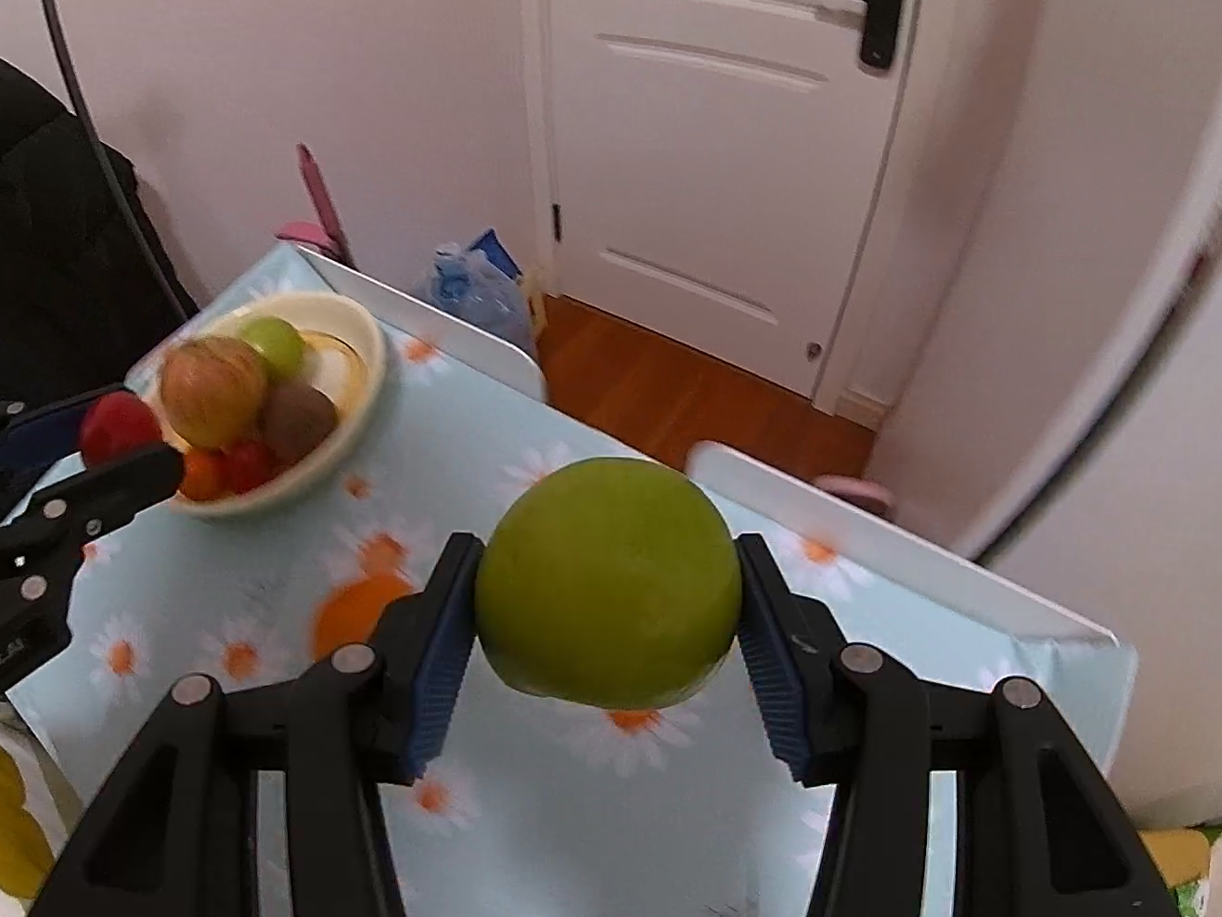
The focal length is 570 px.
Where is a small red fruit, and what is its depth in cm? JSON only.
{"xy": [118, 422], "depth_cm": 12.4}
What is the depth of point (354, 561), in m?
0.283
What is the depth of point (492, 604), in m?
0.096
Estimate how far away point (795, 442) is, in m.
1.270
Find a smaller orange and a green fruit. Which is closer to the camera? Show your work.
Smaller orange: at (200, 465), depth ≈ 27.9 cm
Green fruit: at (608, 582), depth ≈ 8.9 cm
Depths: 8.9 < 27.9
Closer: green fruit
